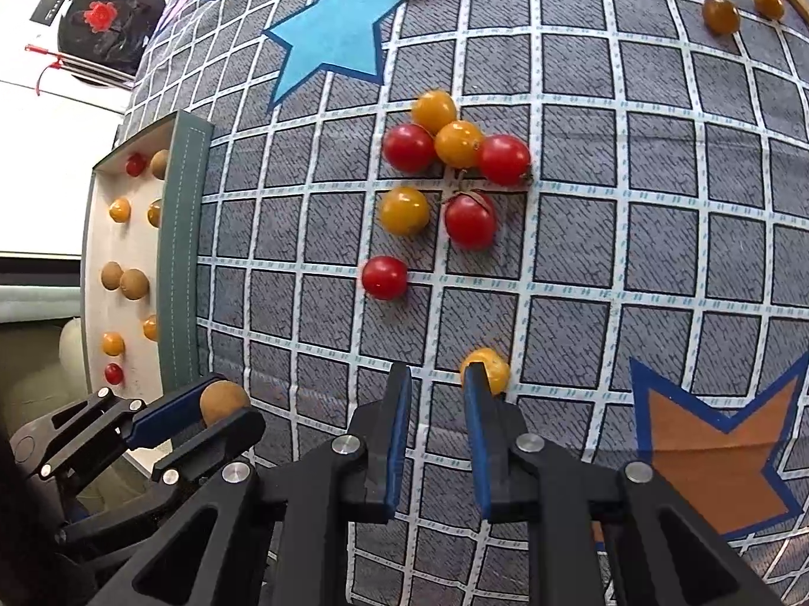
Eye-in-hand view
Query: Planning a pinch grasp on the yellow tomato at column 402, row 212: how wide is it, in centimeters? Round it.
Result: 2 centimeters, roughly.
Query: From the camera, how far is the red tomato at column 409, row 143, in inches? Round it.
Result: About 6 inches.
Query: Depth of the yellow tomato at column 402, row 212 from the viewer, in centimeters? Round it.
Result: It's 15 centimeters away.
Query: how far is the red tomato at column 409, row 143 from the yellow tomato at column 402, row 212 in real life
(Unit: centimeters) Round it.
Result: Just about 3 centimeters.
